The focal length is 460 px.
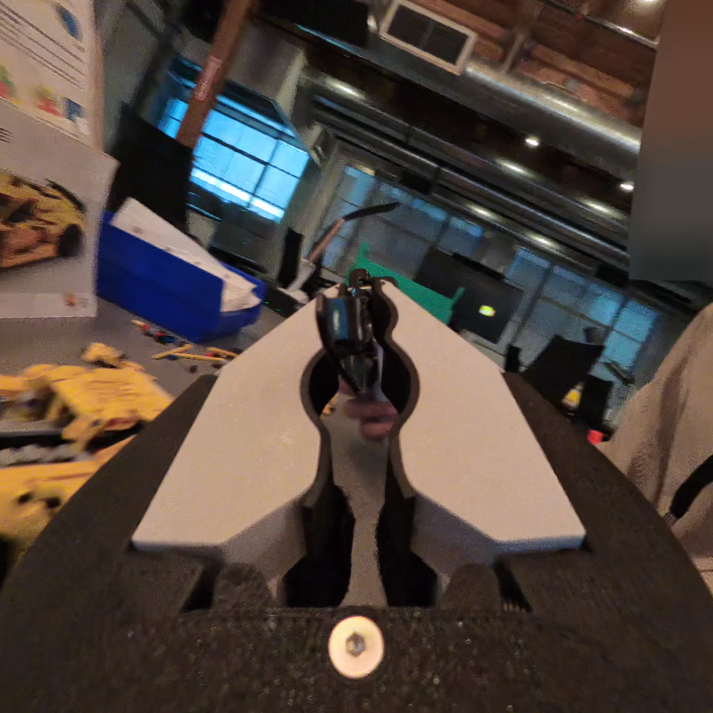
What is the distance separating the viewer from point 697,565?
1.036 feet

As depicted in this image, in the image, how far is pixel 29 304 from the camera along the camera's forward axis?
0.474m

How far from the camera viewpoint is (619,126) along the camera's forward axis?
132.86 inches

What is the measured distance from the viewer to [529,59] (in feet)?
12.570

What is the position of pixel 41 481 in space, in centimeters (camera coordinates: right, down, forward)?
(-12.9, 5.0, 19.4)

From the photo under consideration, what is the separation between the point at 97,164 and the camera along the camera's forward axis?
0.518 metres

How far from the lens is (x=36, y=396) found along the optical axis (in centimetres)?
25.2

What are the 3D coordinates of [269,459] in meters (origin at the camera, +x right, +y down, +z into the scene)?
(-0.014, 0.017, 0.078)

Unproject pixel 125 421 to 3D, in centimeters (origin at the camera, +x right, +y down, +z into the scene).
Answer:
(-11.6, 3.1, 23.4)

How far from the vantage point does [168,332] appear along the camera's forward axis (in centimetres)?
64.9

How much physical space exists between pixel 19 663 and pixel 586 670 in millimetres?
63

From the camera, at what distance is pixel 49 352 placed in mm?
427

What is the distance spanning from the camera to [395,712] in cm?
4.7

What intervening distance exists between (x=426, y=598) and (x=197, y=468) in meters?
0.263

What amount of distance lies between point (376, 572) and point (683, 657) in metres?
0.309
